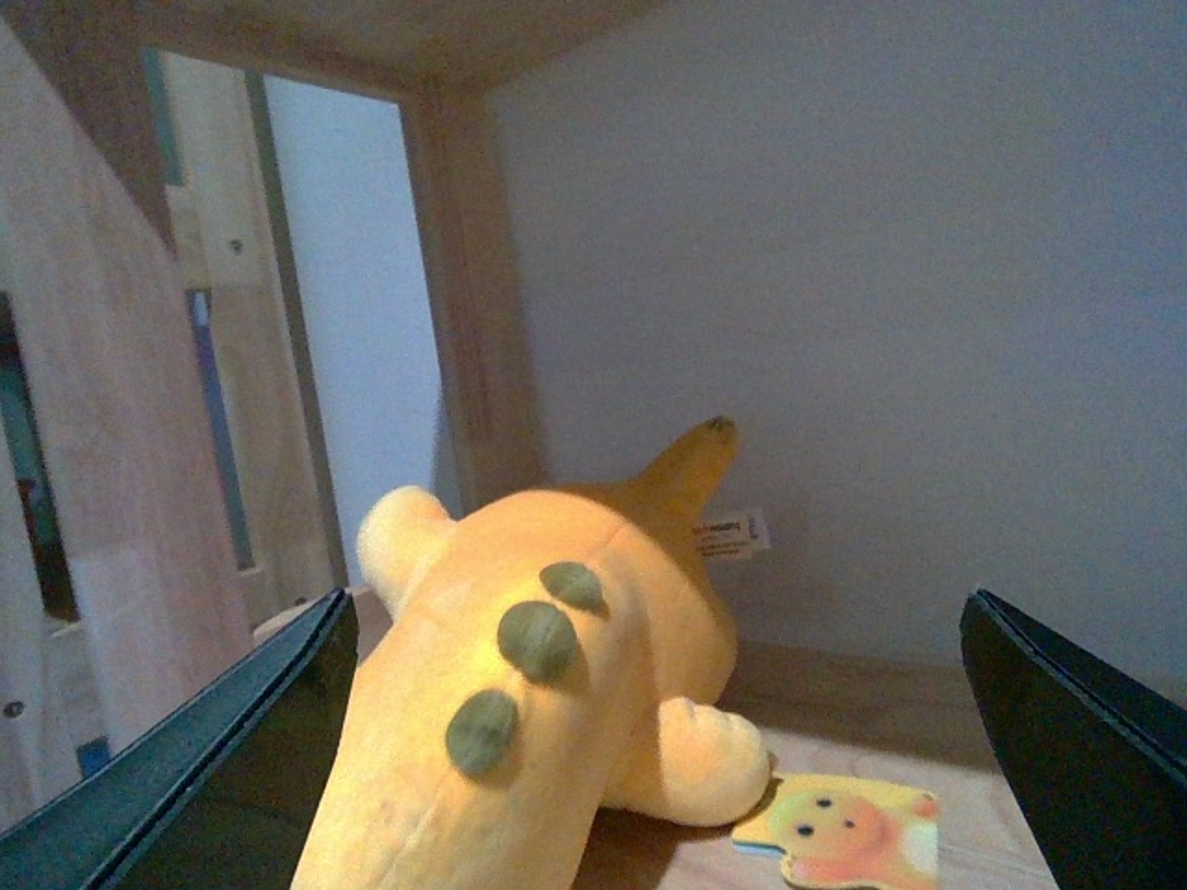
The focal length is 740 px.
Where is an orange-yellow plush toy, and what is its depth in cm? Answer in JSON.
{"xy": [538, 686], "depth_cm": 22.8}
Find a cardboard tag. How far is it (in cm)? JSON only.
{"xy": [846, 831], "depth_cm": 28.3}
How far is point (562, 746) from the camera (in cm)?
22.9
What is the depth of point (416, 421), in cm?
61.5
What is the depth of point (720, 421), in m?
0.417
